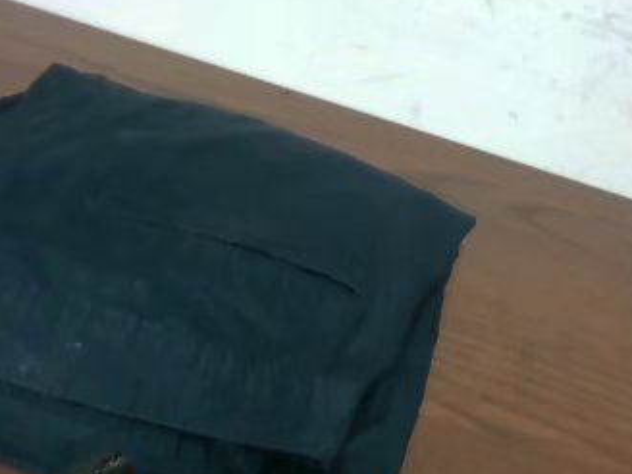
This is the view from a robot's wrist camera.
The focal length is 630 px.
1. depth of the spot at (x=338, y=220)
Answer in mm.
The camera is 349 millimetres from the spot at (x=338, y=220).
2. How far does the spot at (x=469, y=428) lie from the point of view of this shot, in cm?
That's 30.0 centimetres.
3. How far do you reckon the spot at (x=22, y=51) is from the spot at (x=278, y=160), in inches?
Approximately 11.7 inches.
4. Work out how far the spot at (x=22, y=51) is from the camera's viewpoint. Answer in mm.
About 559 millimetres.
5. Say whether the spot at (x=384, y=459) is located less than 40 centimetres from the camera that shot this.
Yes.
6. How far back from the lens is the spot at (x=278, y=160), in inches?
It's 14.9 inches away.
